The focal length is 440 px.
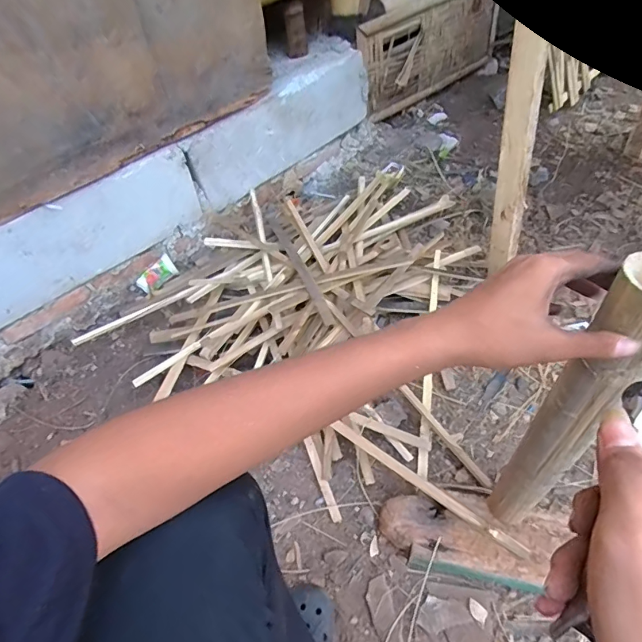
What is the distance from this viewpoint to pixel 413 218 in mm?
1157

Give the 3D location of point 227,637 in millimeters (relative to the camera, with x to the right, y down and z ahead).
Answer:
(-60, 201, 283)

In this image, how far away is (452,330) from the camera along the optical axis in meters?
0.303

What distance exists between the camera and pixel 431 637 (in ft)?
2.062

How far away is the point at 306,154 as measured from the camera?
1308 millimetres

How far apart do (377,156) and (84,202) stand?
86.2 centimetres

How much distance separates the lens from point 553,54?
4.783ft

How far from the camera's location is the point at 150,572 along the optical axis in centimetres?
27.3

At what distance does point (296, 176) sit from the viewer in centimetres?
131.4

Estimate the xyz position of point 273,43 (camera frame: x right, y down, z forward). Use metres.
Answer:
(-0.137, -0.798, 1.279)

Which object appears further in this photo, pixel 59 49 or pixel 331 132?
pixel 331 132

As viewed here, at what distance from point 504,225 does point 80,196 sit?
87.6 centimetres

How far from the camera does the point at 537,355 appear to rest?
0.305m

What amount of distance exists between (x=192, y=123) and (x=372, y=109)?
0.682 m

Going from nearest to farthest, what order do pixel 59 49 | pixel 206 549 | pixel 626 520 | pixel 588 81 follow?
pixel 626 520
pixel 206 549
pixel 59 49
pixel 588 81

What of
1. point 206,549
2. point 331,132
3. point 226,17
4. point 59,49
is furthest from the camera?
point 331,132

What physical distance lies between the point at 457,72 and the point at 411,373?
1.689 m

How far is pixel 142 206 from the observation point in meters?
1.036

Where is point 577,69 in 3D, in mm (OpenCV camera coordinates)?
(889, -871, 1542)

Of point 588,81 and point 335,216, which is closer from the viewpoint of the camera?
point 335,216

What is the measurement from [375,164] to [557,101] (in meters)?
0.713

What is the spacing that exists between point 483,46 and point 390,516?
66.67 inches

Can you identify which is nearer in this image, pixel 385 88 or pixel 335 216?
pixel 335 216
